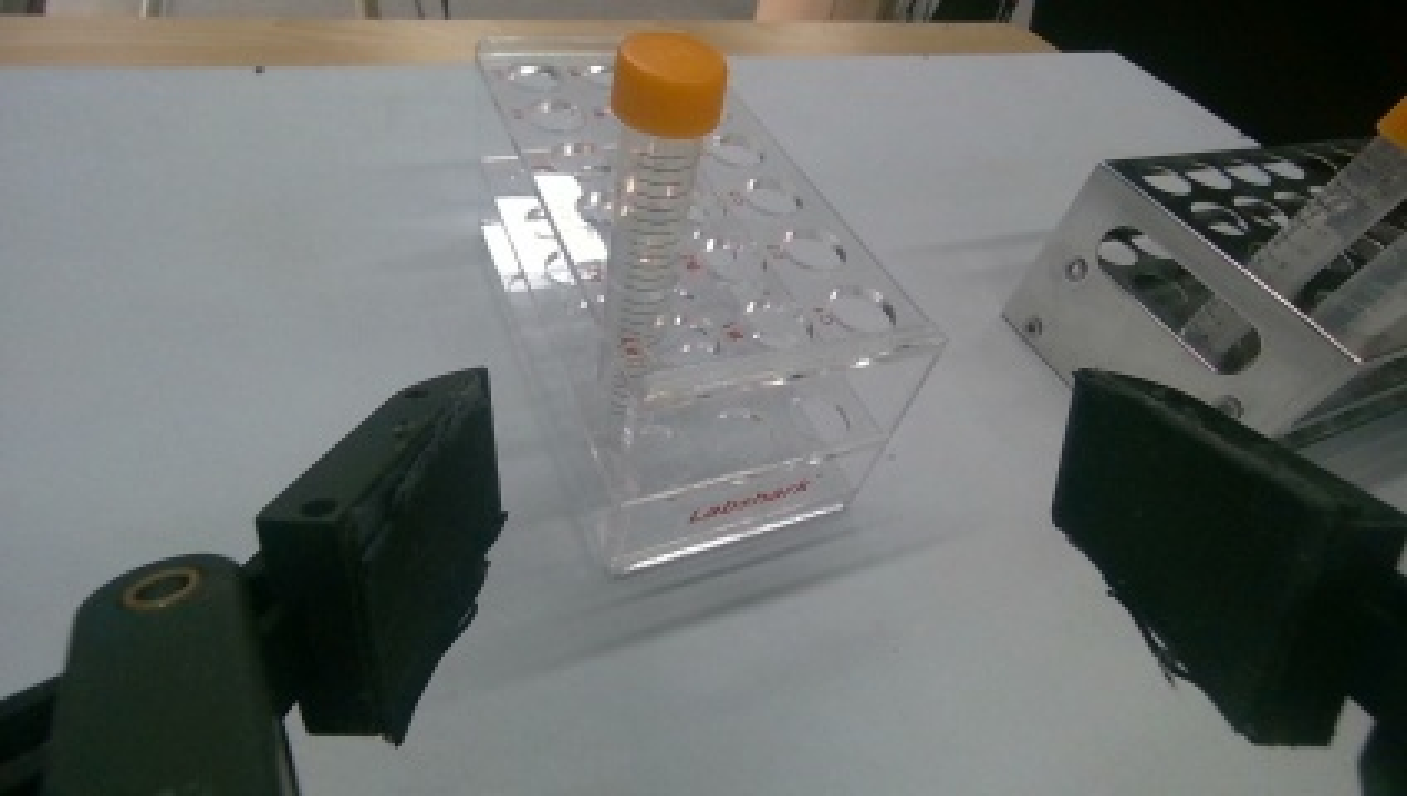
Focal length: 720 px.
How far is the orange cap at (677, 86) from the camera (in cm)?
13.1
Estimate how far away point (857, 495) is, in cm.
22.4
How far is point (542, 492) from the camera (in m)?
0.204
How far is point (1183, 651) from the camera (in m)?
0.079
